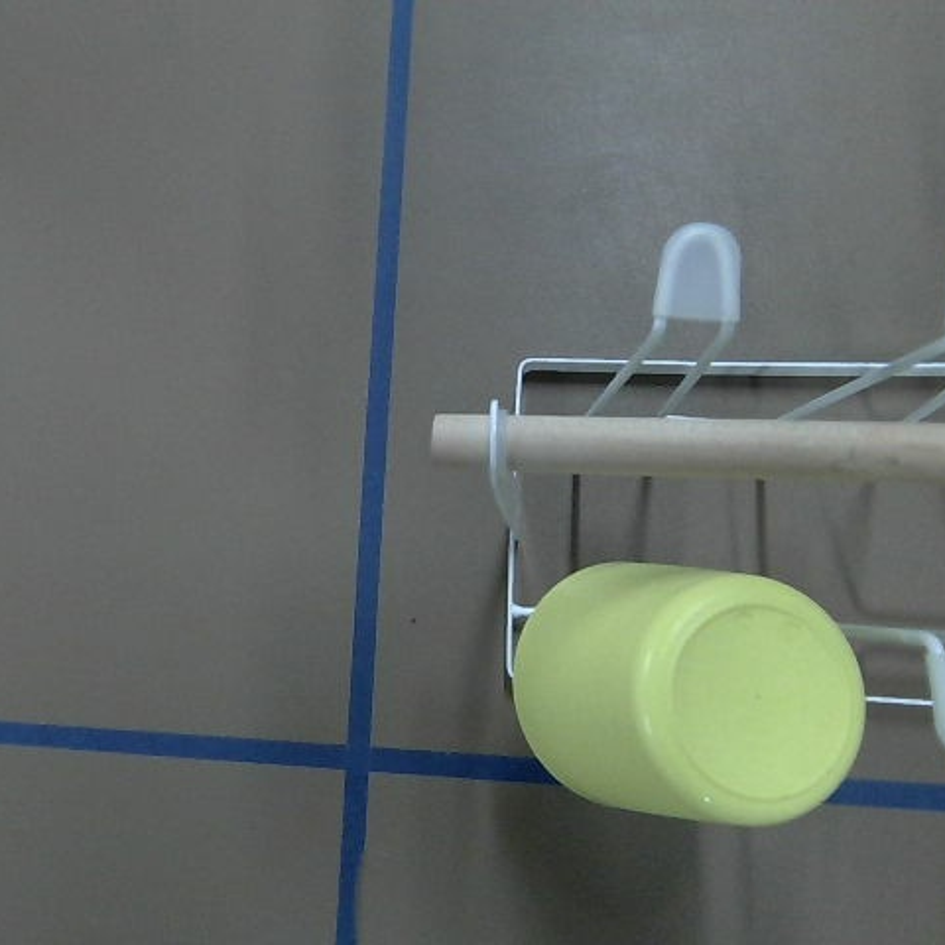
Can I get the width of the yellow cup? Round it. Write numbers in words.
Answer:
Six centimetres.
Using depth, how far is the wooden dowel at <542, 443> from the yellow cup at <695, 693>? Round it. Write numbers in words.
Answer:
Seven centimetres.
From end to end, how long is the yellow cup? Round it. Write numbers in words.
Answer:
Nine centimetres.
